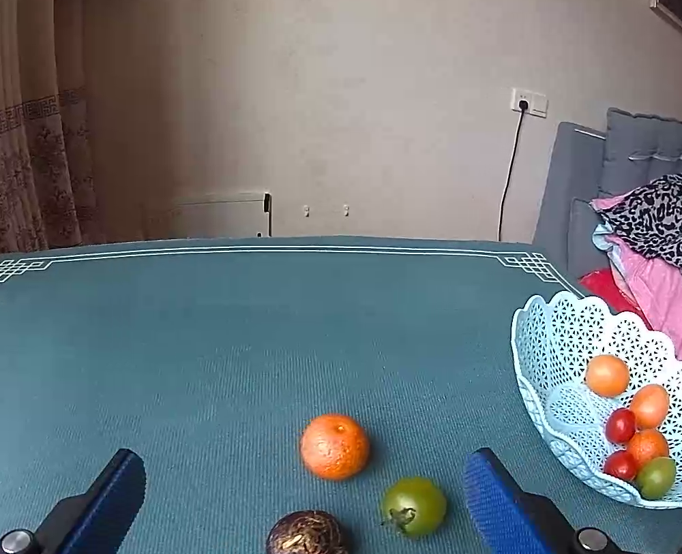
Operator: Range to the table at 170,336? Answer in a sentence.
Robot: Judging by eye, the table at 170,336 is 32.6 cm from the camera.
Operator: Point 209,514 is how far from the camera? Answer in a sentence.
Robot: The photo places point 209,514 at a depth of 19.8 cm.
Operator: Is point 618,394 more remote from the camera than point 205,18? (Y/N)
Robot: N.
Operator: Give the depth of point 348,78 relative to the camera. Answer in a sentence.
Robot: In this image, the depth of point 348,78 is roughly 127.3 cm.
